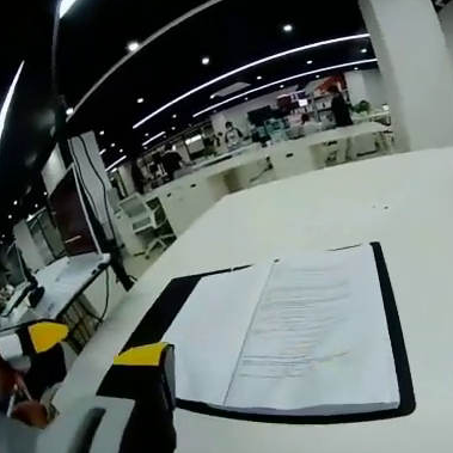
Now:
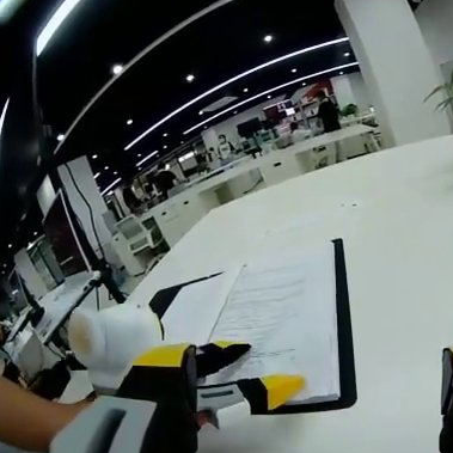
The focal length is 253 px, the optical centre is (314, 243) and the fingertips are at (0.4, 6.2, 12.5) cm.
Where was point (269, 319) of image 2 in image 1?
[314, 322]
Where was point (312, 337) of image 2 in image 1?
[364, 344]
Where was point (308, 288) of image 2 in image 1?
[353, 291]
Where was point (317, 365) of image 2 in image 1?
[374, 372]
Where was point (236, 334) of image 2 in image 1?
[277, 335]
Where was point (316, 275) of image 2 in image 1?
[359, 278]
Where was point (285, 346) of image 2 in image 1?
[335, 351]
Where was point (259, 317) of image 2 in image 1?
[302, 318]
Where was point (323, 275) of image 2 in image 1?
[366, 279]
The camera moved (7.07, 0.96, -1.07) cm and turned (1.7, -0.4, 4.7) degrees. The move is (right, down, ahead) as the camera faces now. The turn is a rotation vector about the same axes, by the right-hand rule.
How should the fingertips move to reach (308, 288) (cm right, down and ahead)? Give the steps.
In image 1: (353, 291)
Lens distortion: small
With the camera's turn undone = (353, 291) rotated by (-1.7, 0.4, -4.7) degrees = (359, 295)
Disparity in x = 359 - 308 = 51 px
Pixels from centre = 359 - 314 = 45 px
Depth = (focal length × move right - pixels from centre × move ahead) / disparity = (253 × 7.07 - 45 × (-1.07)) / 51 = (1788.71 - (-48.15)) / 51 = 1836.86 / 51 = 36.0 cm
Right of the camera = (x - centre x) × depth / focal length = (308 - 314) × 36.0 / 253 = -0.9 cm
Down from the camera = (y - centre y) × depth / focal length = (288 - 243) × 36.0 / 253 = 6.4 cm
Offset = (right, down, depth) - fingertips = (-0.9, 6.4, 36.0) - (0.4, 6.2, 12.5) = (-1.3, 0.2, 23.5) cm
Would closing now pinch that exact spot? no
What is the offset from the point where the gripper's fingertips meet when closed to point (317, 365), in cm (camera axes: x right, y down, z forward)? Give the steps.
In image 1: (374, 372)
Lens distortion: too large to triangulate
Depth by eye ≈ 23.1 cm
Right of the camera ≈ 0.3 cm
Down from the camera ≈ 12.1 cm
Offset = (right, down, depth) - fingertips = (0.3, 12.1, 23.1) - (0.4, 6.2, 12.5) = (-0.1, 5.9, 10.6) cm
Would closing now pinch that exact spot? no
